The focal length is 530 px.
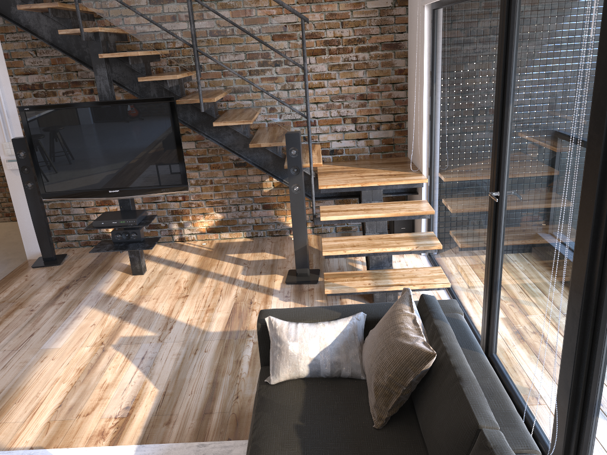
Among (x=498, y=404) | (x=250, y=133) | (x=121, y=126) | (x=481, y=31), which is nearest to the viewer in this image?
(x=498, y=404)

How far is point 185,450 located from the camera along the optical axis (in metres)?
2.55

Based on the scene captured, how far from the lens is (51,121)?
13.2 ft

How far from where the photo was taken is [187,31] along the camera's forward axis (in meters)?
3.80

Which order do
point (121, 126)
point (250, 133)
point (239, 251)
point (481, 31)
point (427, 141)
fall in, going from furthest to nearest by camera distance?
point (239, 251), point (250, 133), point (427, 141), point (121, 126), point (481, 31)

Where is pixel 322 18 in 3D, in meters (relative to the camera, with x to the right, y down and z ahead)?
(0.17, -1.92, 4.66)

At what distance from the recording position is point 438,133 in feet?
13.3

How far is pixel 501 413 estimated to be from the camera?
1805 mm

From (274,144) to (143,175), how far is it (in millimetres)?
1070

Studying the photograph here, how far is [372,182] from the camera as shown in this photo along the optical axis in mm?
4239

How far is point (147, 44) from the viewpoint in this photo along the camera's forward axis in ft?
12.6

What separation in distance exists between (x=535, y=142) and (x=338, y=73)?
9.19 feet

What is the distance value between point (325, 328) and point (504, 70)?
154 centimetres

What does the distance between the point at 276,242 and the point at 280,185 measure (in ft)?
1.85

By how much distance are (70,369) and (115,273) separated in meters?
1.52

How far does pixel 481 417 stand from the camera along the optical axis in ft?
5.39

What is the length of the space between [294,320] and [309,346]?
0.61ft

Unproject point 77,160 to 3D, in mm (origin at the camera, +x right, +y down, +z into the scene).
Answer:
(-1783, -591, 4154)

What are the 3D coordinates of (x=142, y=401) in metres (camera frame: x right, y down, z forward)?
(-0.90, 0.93, 2.94)

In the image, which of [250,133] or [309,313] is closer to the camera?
[309,313]

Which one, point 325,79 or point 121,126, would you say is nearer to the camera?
point 121,126

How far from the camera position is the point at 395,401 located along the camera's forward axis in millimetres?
2061
